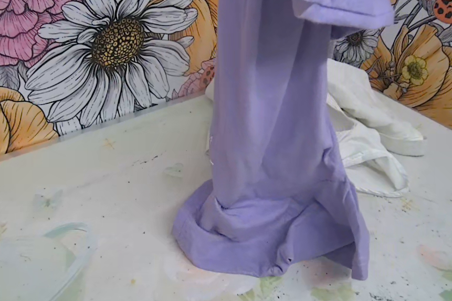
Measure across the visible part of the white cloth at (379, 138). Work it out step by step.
Actual size ≈ 23.0 cm
Opposite edges: (360, 69), (396, 196)
Apparent size = √((396 - 360)² + (196 - 69)²) = 132 px
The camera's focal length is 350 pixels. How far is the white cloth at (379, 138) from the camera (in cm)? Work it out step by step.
Distance from the camera = focal length · actual size / apparent size = 350 · 23.0 / 132 = 61.0 cm
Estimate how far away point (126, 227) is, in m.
0.49
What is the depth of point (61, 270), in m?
0.43
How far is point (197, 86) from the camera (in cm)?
79.8
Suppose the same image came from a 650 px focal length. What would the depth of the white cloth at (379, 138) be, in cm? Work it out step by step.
Distance from the camera = focal length · actual size / apparent size = 650 · 23.0 / 132 = 113.3 cm
